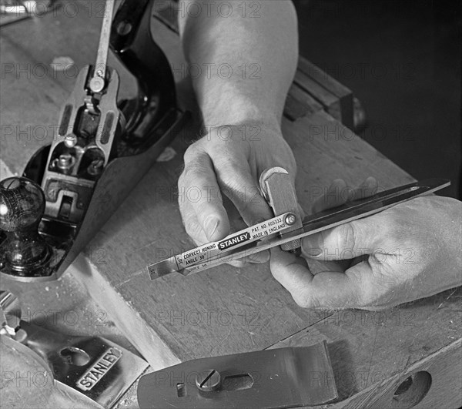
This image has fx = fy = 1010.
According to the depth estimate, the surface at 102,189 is 0.841 meters from the camera.
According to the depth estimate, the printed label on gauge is 0.678 meters from the camera.
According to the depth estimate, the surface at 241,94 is 0.890 meters from the camera.
